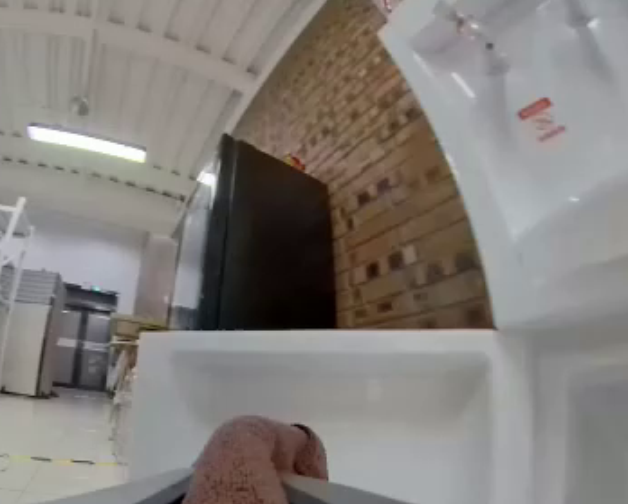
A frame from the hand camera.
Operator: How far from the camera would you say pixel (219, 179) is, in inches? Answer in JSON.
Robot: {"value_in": 28.1}
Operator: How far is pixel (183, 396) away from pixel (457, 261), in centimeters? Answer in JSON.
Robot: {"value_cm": 61.6}
